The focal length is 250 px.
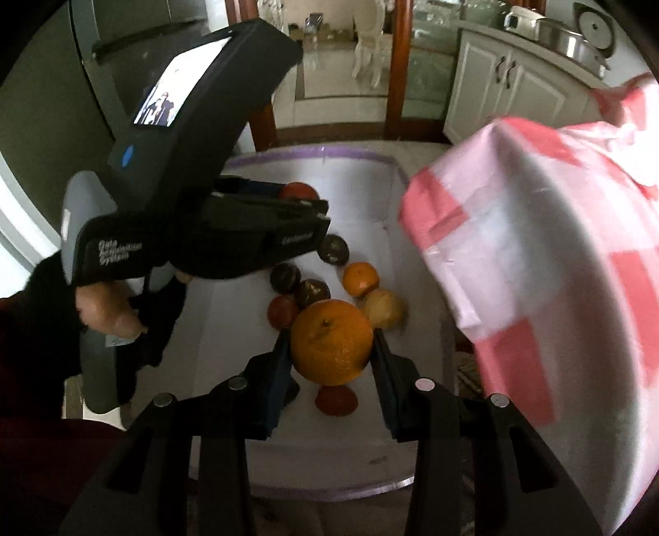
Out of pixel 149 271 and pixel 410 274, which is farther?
pixel 410 274

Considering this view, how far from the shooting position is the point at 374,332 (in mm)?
113

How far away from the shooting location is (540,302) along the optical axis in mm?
86

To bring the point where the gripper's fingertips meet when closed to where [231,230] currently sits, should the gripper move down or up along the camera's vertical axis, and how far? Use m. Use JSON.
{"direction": "up", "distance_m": 0.051}

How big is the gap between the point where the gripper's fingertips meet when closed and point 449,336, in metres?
0.088

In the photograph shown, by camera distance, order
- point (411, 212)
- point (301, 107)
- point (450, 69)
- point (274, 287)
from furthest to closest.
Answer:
point (301, 107) → point (450, 69) → point (274, 287) → point (411, 212)

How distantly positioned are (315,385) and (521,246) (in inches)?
9.07

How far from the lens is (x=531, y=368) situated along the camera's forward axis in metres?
0.085

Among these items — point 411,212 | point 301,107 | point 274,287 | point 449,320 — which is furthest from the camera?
point 301,107

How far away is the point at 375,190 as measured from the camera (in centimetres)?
31.2

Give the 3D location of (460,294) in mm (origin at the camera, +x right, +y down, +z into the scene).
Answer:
(67, 11, 119)

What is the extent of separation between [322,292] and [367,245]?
3.99 inches

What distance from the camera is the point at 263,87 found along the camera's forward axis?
75 mm

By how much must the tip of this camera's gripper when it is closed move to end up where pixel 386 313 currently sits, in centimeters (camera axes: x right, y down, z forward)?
(5.5, 0.5, 12.2)

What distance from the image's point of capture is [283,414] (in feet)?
0.774

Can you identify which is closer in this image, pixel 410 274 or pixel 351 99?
pixel 410 274

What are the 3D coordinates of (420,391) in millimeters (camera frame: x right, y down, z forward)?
(29, 38, 72)

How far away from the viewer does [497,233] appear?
106mm

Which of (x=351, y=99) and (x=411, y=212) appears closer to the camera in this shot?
(x=411, y=212)

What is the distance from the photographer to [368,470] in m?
0.151

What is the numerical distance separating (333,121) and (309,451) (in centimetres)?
170.2

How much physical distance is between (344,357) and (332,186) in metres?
0.263

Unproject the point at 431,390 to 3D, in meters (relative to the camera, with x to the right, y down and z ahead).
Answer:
(0.033, 0.038, 0.072)

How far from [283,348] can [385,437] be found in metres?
0.200

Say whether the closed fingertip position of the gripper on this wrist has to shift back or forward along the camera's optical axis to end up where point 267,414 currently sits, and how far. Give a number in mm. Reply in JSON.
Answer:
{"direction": "back", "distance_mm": 63}

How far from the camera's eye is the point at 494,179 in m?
0.105
